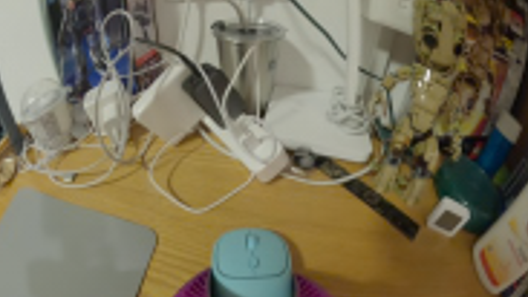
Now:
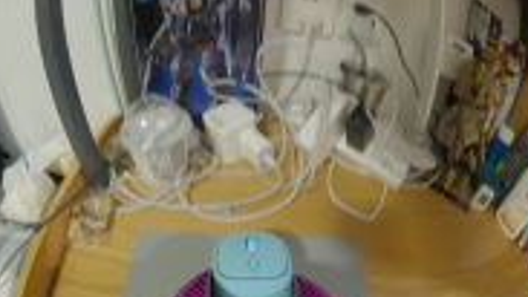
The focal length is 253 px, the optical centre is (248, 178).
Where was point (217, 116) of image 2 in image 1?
[94, 92]
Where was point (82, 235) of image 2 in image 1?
out of view
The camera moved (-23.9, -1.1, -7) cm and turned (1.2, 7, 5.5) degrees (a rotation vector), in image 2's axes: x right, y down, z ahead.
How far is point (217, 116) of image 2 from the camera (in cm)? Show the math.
In image 1: (94, 92)
Lens distortion: too large to triangulate
Estimated depth ≈ 35.6 cm
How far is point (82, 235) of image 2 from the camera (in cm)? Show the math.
In image 1: out of view, so can't triangulate
Estimated depth ≈ 26.0 cm
